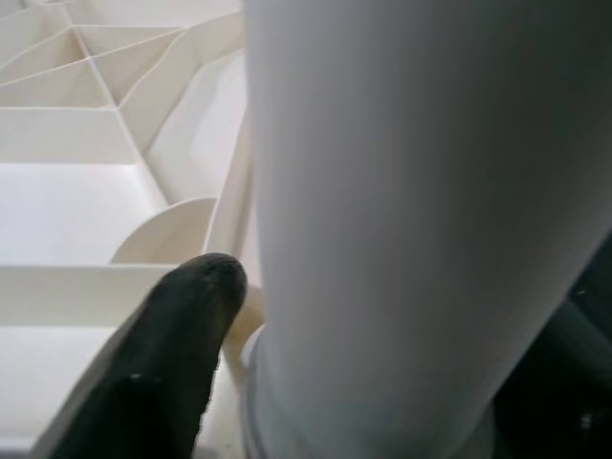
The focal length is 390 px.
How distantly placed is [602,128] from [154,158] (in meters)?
0.225

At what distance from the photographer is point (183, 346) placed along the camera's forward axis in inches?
2.46

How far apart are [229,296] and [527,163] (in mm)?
58

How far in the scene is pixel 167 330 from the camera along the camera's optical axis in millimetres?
63

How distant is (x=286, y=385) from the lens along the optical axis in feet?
0.209

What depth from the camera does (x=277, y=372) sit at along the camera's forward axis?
2.60 inches

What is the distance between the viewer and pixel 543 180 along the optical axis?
0.143 ft

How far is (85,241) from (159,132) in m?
0.099

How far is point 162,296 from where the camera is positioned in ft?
0.232

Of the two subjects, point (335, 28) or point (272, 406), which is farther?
point (272, 406)

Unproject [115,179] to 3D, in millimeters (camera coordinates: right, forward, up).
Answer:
(-109, 220, 25)

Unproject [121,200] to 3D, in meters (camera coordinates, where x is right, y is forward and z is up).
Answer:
(-0.097, 0.204, 0.012)

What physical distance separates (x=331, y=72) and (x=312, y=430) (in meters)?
0.053

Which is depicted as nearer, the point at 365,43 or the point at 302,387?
the point at 365,43

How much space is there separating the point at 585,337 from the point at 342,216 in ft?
0.148

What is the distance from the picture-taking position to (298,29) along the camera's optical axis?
0.042 m

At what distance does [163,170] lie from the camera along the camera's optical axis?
0.219 metres

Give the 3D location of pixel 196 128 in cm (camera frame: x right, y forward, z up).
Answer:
(-7.4, 26.1, 6.4)

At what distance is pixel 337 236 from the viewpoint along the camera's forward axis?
0.051 m
